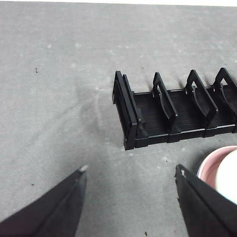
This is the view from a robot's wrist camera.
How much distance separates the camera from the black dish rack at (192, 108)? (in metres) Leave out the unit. 0.447
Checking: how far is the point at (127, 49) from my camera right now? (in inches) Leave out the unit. 22.3
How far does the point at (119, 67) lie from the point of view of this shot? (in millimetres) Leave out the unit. 523
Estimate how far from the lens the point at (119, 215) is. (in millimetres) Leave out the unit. 330
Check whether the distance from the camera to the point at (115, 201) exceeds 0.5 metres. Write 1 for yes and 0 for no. 0
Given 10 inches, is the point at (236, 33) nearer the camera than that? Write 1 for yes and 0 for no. 0
